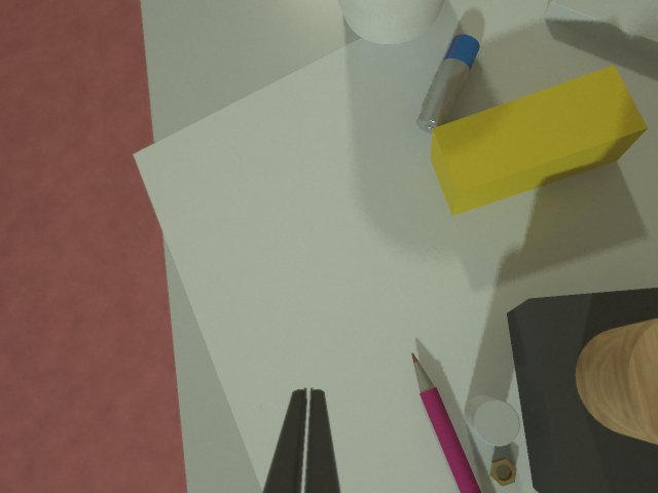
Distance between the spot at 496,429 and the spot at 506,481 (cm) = 4.3
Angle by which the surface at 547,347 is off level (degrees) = 0
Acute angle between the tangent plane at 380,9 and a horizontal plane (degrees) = 83
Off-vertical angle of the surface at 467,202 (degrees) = 0
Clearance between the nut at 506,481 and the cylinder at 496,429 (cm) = 1.1
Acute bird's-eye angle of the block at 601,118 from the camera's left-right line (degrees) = 17
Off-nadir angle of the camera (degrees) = 16
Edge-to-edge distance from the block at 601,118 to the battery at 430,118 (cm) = 0.9
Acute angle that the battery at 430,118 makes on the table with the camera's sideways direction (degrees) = 66
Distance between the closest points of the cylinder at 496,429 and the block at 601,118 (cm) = 8.4
